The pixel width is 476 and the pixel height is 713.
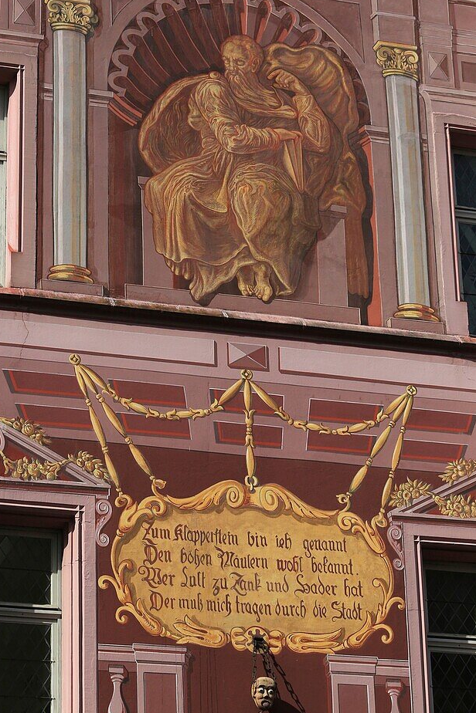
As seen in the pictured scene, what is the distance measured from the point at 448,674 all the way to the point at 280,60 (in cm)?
453

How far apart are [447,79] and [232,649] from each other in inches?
186

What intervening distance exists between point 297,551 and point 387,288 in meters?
2.12

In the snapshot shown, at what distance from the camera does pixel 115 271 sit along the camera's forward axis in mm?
14955

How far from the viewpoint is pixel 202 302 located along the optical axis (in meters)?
15.0

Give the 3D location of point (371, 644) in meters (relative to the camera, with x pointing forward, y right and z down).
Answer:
(14.45, 0.86, 1.85)

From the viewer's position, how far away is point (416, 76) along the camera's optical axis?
16.3 m

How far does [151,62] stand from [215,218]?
4.09 ft

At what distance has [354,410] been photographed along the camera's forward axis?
49.3 feet

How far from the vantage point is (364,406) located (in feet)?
49.4

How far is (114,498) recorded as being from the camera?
46.9 feet

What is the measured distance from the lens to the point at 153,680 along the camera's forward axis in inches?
546

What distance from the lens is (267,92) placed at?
15890 millimetres

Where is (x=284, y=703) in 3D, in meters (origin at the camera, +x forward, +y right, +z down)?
(14.10, 0.29, 2.18)

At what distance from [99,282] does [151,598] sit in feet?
7.14

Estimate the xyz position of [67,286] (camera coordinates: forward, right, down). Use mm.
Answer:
(14727, -1115, -457)

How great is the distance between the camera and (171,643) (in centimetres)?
1402

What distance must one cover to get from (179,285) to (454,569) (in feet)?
8.69
